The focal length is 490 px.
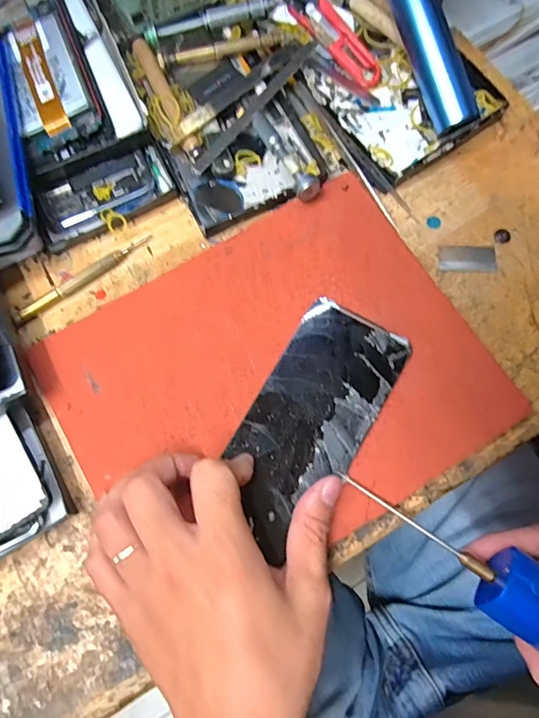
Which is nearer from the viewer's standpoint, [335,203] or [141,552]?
[141,552]

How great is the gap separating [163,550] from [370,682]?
0.27 meters

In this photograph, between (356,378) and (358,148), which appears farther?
(358,148)

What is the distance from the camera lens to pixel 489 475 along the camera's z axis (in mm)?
466

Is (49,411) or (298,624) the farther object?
(49,411)

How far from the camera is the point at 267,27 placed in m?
0.36

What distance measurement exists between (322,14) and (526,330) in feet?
0.87

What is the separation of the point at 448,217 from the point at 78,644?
14.03 inches

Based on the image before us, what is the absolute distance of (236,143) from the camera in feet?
1.17

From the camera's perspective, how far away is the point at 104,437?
303mm

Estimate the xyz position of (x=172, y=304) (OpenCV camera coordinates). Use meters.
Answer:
(-0.065, -0.037, 0.325)

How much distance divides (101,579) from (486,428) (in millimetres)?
235

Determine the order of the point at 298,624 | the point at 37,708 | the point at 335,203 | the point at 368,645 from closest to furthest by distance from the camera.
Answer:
1. the point at 298,624
2. the point at 37,708
3. the point at 335,203
4. the point at 368,645

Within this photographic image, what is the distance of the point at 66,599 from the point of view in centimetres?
28.3

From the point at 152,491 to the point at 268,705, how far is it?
0.11m

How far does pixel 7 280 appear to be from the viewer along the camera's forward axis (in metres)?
0.33

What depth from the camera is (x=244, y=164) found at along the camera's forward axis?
0.35m

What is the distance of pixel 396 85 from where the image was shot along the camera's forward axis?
36.3 centimetres

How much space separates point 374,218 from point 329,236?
0.111 ft

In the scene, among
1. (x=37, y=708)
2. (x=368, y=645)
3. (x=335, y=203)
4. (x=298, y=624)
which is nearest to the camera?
(x=298, y=624)

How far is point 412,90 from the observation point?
0.36m

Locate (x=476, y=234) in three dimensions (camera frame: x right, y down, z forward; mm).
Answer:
(143, -86, 334)

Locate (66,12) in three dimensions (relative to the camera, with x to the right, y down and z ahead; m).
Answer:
(-0.142, -0.244, 0.341)
